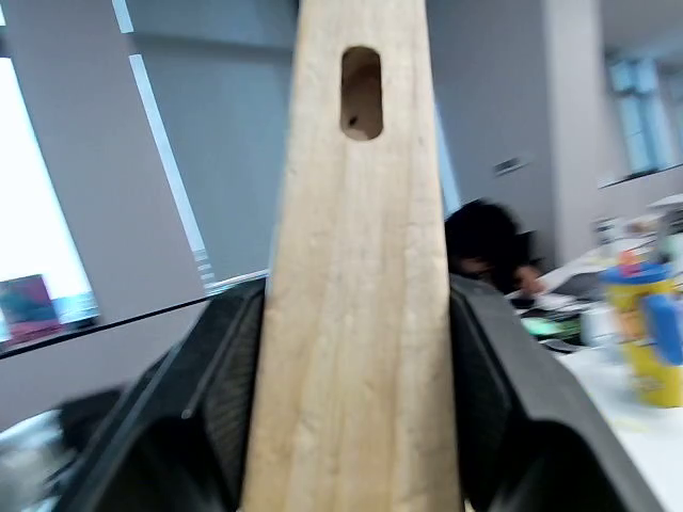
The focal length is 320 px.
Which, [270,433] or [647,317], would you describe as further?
[647,317]

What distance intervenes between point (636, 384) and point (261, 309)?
2.102 feet

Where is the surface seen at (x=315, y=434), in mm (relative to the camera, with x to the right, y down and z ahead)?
(-6, 33, 65)

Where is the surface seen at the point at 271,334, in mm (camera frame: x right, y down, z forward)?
(-16, 14, 72)

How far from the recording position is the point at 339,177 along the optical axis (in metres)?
0.080

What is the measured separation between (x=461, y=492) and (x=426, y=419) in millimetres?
15

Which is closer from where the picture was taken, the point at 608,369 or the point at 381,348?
the point at 381,348

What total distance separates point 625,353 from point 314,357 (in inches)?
24.16

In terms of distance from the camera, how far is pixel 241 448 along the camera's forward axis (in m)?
0.065

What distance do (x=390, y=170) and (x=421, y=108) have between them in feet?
0.062

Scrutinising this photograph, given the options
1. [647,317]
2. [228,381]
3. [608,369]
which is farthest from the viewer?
[608,369]

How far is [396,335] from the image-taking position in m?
0.070

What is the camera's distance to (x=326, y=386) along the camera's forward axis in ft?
0.222

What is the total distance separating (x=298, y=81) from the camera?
0.084m

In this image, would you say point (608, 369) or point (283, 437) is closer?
point (283, 437)

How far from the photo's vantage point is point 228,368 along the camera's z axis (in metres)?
0.060

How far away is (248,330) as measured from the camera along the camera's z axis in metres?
0.069

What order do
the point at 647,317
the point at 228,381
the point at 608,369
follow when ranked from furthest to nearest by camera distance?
the point at 608,369 > the point at 647,317 > the point at 228,381

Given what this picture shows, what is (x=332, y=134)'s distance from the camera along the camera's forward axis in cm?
8.2

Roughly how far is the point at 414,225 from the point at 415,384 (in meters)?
0.036

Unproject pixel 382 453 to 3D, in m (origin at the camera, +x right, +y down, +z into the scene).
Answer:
(0.007, 0.036, 0.065)

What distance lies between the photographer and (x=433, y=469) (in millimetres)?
64
